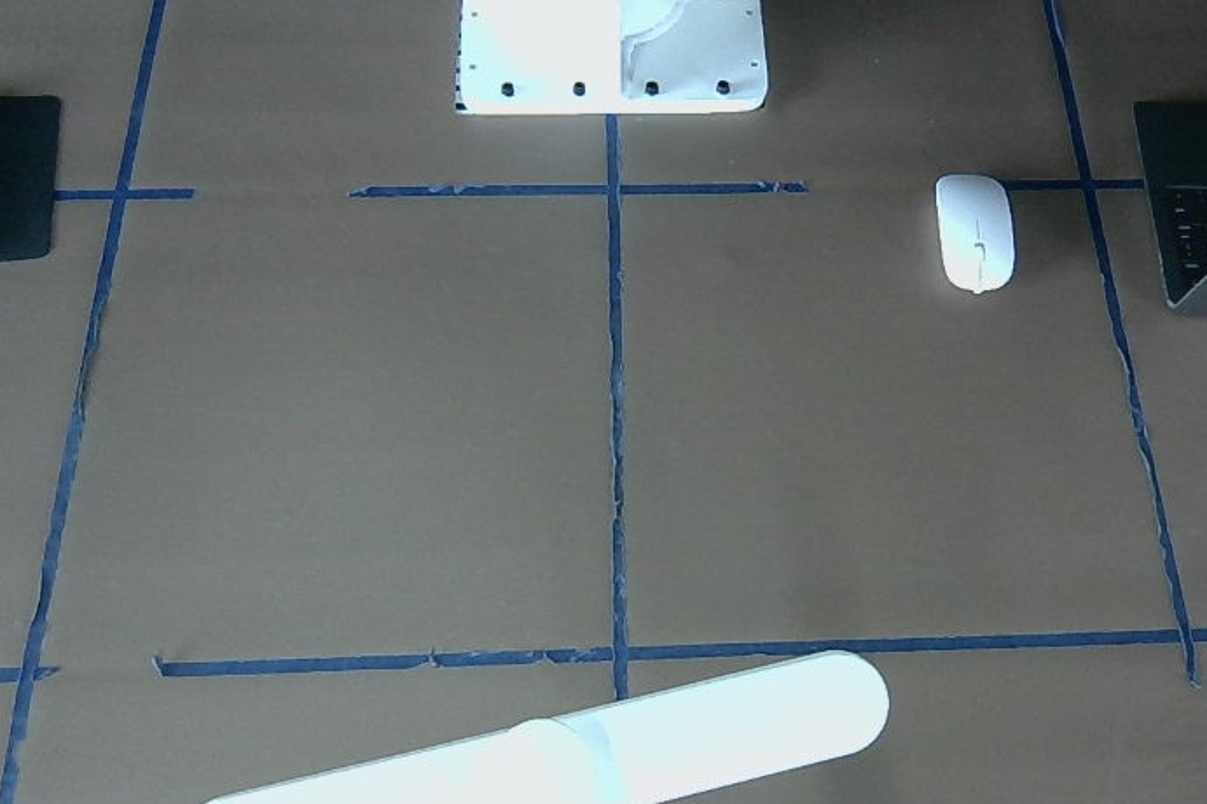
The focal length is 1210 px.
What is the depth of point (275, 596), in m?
0.843
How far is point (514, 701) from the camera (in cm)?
81.7
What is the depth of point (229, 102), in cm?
101.5
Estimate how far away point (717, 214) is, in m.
0.995
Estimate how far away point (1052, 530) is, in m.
0.886
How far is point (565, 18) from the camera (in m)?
1.031
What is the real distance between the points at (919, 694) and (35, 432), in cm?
66.8
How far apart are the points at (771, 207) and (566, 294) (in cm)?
18.8
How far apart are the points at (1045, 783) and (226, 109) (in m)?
0.843
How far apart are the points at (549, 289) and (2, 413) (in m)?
0.414
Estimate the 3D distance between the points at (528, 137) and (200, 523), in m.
0.415
